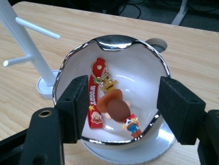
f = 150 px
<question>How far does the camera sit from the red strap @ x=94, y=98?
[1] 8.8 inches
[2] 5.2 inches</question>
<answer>1</answer>
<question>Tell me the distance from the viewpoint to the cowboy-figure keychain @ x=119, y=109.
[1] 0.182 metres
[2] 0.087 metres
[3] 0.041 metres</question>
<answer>1</answer>
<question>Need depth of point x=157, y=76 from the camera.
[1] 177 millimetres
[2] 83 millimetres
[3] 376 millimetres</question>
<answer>1</answer>
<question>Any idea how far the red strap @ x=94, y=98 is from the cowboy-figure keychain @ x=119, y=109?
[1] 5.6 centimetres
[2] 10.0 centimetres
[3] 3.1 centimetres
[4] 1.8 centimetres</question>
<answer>1</answer>
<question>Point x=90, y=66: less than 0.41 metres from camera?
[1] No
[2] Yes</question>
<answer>2</answer>
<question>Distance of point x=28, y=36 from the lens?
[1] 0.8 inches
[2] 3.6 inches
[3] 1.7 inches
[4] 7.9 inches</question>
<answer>4</answer>
